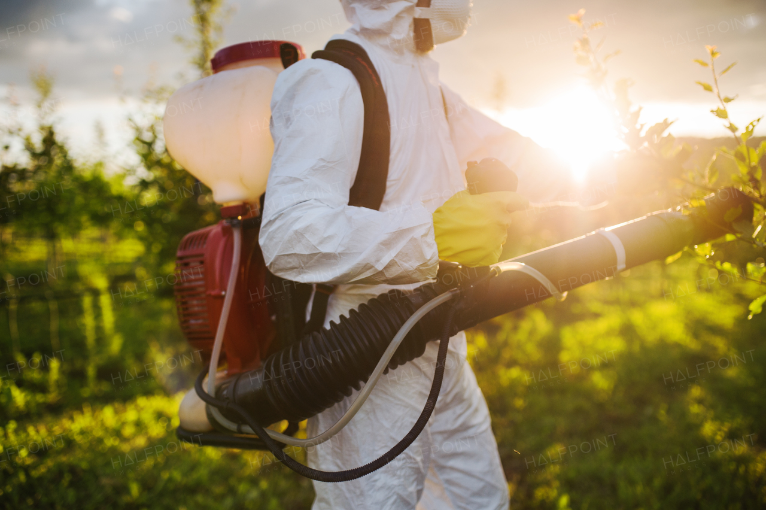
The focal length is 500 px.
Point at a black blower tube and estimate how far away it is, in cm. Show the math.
Position in the image: (489, 298)
Edge pixels: (224, 398), (745, 199)
Size in the image = sqrt((745 - 224)^2 + (398 - 199)^2) = 558 px
Actual size ≈ 109.6 cm
Distance from the camera = focal length * actual size / size in the image = 500 * 109.6 / 558 = 98.2 cm
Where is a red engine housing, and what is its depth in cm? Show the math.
Position in the image: (210, 293)
Edge pixels: (206, 228), (243, 370)
Size in the image = sqrt((243 - 206)^2 + (370 - 228)^2) = 147 px
Actual size ≈ 33.8 cm
Distance from the camera = focal length * actual size / size in the image = 500 * 33.8 / 147 = 115.0 cm
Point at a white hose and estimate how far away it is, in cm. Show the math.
Position in the image: (359, 397)
Edge pixels: (233, 431), (458, 293)
Size in the image = sqrt((458 - 233)^2 + (431 - 293)^2) = 264 px
Actual size ≈ 47.8 cm
Distance from the camera = focal length * actual size / size in the image = 500 * 47.8 / 264 = 90.5 cm
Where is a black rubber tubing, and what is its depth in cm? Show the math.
Position in the image: (367, 466)
Edge pixels: (261, 439), (438, 397)
Size in the image = sqrt((438 - 261)^2 + (439 - 397)^2) = 182 px
Actual size ≈ 32.3 cm
Distance from the camera = focal length * actual size / size in the image = 500 * 32.3 / 182 = 88.7 cm
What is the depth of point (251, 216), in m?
1.190
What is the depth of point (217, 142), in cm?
108.1
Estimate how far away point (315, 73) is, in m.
0.944
